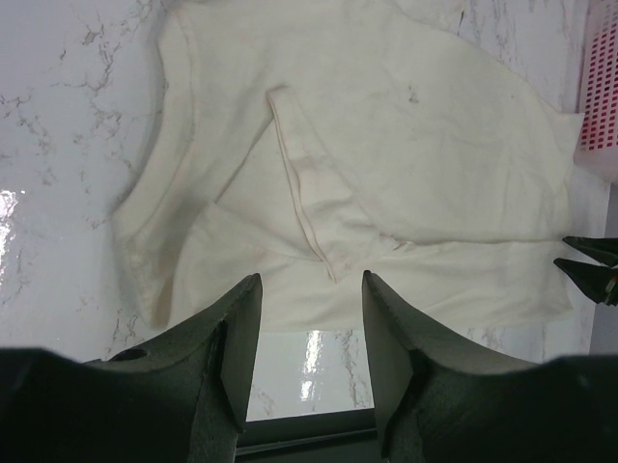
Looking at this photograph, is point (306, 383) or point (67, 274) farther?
point (306, 383)

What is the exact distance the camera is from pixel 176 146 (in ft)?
0.944

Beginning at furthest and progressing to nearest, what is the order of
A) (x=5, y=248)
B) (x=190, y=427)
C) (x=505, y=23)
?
1. (x=505, y=23)
2. (x=5, y=248)
3. (x=190, y=427)

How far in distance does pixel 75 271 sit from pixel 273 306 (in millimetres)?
158

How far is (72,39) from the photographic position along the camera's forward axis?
0.248m

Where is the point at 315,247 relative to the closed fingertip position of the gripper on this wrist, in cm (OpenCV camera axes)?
(0.3, -0.5, 21.3)

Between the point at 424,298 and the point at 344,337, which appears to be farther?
the point at 424,298

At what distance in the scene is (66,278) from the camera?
25.4 centimetres

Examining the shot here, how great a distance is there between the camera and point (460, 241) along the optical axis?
0.482 m

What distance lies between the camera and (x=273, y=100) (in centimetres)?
32.9

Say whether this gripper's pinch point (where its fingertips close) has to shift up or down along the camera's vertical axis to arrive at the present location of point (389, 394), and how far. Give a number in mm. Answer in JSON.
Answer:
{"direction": "down", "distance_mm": 21}

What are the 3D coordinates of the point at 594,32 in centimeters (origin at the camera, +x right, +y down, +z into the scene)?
(48.5, -34.9, 64.9)

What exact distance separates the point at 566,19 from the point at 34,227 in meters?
0.780

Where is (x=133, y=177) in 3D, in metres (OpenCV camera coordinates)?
(-0.131, -0.041, 0.273)

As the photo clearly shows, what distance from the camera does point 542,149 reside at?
58.7cm

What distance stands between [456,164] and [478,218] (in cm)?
8.4

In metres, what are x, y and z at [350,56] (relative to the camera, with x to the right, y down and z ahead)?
(0.035, -0.175, 0.373)

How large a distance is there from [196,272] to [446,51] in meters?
0.386

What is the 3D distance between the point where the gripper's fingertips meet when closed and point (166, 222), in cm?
17.9

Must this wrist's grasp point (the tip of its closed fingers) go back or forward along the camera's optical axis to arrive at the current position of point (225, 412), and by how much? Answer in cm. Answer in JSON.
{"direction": "back", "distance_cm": 6.0}

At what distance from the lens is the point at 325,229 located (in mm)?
368

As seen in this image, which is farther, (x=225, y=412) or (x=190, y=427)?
(x=225, y=412)

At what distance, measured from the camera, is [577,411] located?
0.032 m

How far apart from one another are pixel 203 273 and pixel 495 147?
1.402 feet

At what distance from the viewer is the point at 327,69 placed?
36.0 centimetres

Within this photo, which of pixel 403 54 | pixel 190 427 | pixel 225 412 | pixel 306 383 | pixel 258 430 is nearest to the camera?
pixel 190 427

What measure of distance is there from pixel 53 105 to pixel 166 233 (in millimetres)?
111
